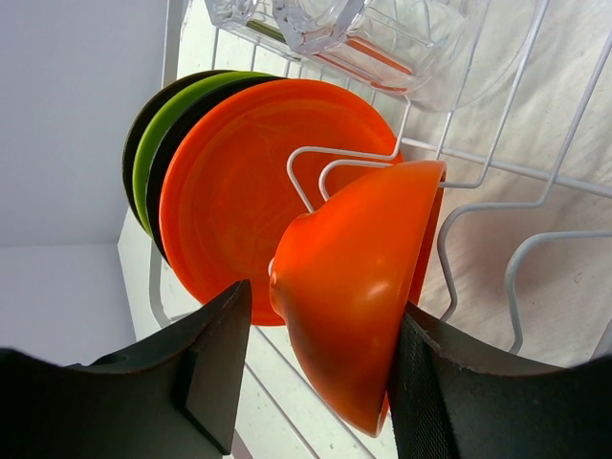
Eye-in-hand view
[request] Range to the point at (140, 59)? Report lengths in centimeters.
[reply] It's about 59.8 centimeters away.
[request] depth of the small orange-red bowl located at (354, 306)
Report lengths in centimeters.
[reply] The camera is 11.1 centimeters from the small orange-red bowl located at (354, 306).
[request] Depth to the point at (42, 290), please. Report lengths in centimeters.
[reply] 84.2 centimeters.
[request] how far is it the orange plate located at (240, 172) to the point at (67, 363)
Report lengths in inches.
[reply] ~32.1 inches
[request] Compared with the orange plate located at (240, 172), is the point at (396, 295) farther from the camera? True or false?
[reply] False
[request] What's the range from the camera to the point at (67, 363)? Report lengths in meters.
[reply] Close to 0.788 meters.
